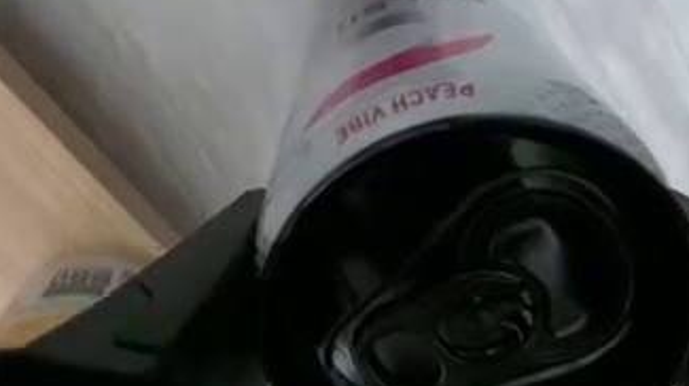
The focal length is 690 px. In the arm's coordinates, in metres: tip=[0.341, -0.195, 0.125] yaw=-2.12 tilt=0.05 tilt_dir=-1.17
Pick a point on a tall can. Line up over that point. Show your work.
Tall can: at (480, 285)
Where the gripper would land: (467, 234)
Gap right in the picture ≈ -0.003 m
Gap up in the picture ≈ 0.009 m (measured in the arm's xy plane; from this camera angle, the point appears below the landing spot)
Picture right, in the arm's axes = (cos(yaw), sin(yaw)) = (cos(-2.12), sin(-2.12)) = (-0.522, -0.853)
Picture up, in the arm's axes = (-sin(yaw), cos(yaw)) = (0.853, -0.522)
Move = gap right × picture right + gap up × picture up = -0.003 × (-0.522, -0.853) + 0.009 × (0.853, -0.522) = (0.009, -0.002) m
New position = tip + move = (0.341, -0.195) + (0.009, -0.002) = (0.350, -0.197) m
Length of the move = √(0.009² + (-0.002)²) = 0.009 m
Already lined up (within 0.02 m)? 0.009 < 0.02, so yes
